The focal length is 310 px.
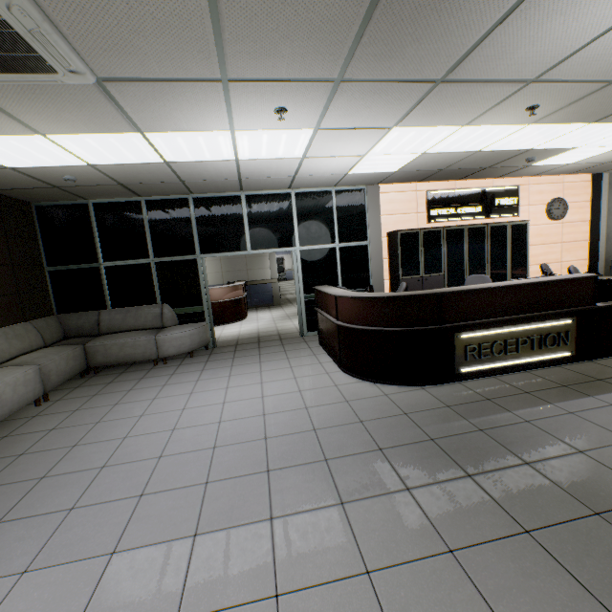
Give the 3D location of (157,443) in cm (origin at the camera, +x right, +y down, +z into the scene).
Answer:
(-153, 141, 315)

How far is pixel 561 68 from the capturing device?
2.88 meters

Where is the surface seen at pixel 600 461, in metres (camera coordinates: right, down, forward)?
(2.26, 1.19, 2.35)

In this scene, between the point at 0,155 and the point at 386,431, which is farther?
the point at 0,155

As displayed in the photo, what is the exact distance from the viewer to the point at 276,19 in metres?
2.01

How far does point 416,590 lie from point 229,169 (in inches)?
209

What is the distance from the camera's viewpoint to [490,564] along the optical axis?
1.66 m

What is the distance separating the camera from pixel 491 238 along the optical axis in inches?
277

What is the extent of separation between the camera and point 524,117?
12.9 feet

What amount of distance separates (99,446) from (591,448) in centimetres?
454

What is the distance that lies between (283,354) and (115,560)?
13.5 feet

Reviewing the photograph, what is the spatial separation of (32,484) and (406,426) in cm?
343

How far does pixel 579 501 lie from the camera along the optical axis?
6.59 ft

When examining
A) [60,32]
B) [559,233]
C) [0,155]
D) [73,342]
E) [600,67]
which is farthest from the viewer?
[559,233]

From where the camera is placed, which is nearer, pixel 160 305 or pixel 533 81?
pixel 533 81

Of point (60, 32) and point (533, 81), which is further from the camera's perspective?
point (533, 81)

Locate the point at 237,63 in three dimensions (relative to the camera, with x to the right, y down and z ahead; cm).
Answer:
(-54, -190, 240)

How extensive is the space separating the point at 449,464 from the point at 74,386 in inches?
223

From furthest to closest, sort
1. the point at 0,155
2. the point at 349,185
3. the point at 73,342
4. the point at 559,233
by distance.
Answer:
the point at 559,233 → the point at 349,185 → the point at 73,342 → the point at 0,155

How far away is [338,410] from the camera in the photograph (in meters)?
3.49

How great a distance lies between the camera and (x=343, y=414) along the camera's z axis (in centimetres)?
340

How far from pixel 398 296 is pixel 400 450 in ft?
5.80

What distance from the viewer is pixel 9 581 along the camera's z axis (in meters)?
1.81
